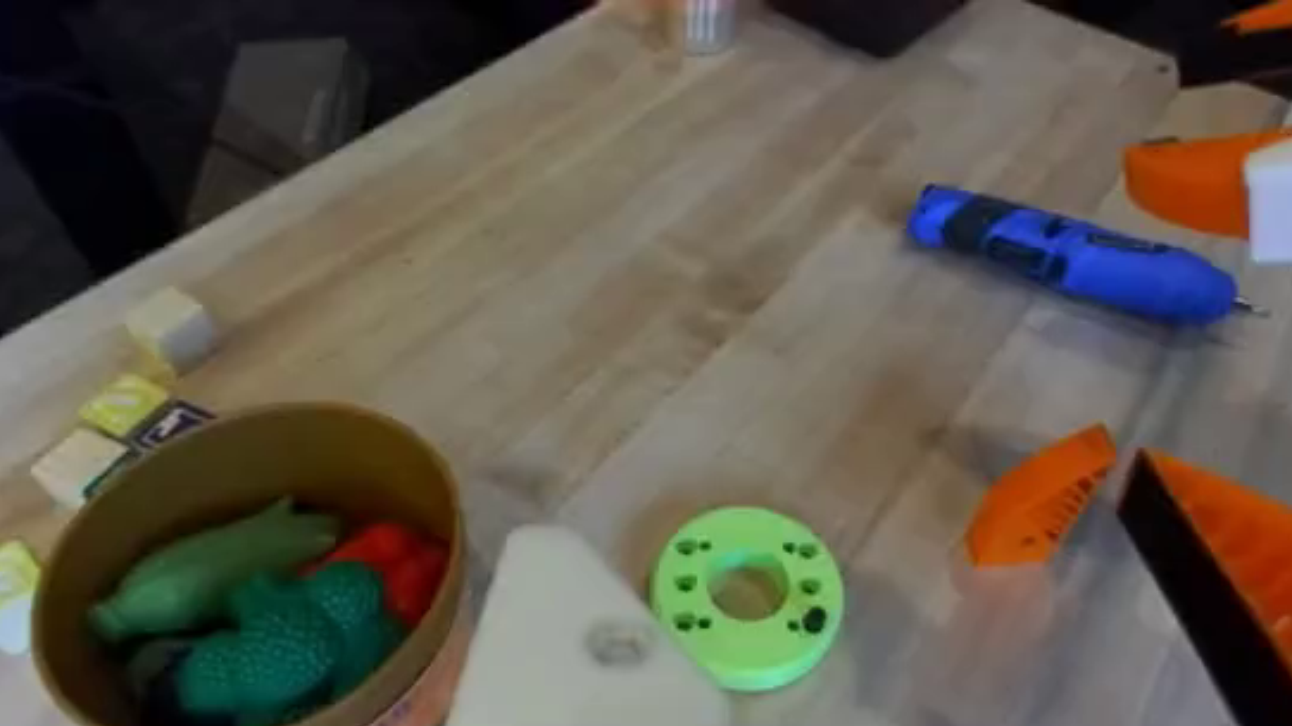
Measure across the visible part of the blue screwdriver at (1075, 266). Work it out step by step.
Real span ≈ 4.7 cm
Opposite edges: (1067, 296), (1088, 223)
Span in the image = √((1088 - 1067)² + (296 - 223)²) = 76 px
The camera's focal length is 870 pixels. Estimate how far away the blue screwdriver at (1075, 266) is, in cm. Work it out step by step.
Depth = focal length × real span / span in the image = 870 × 4.7 / 76 = 53.8 cm
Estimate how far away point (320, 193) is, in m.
0.588
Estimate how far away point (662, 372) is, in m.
0.509
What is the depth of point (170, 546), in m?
0.348
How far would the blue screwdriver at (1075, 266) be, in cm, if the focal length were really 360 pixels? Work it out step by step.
Depth = focal length × real span / span in the image = 360 × 4.7 / 76 = 22.3 cm
